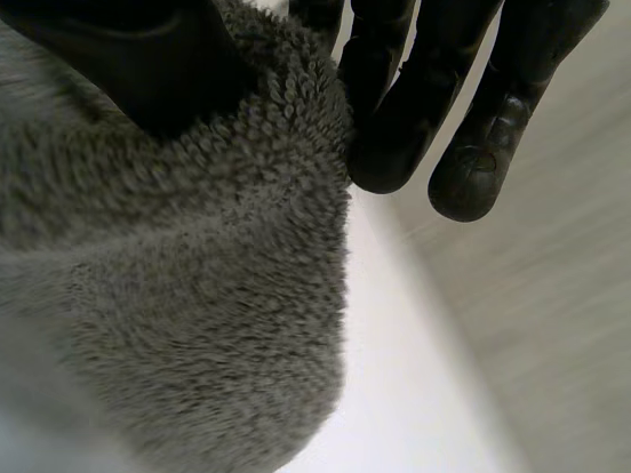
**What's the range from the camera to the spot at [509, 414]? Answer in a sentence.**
The spot at [509, 414] appears at a camera distance of 62.4 cm.

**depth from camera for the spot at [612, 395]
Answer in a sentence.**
Relative to the camera, the spot at [612, 395] sits at a depth of 55.6 cm.

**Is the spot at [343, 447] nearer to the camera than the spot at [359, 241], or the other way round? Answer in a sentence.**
The nearer to the camera, of the spot at [359, 241] and the spot at [343, 447], is the spot at [343, 447].

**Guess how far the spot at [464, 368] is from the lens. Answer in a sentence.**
From the viewpoint of this photo, the spot at [464, 368] is 65.0 cm away.

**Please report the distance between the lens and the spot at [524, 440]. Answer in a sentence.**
From the lens, the spot at [524, 440] is about 61.0 cm away.

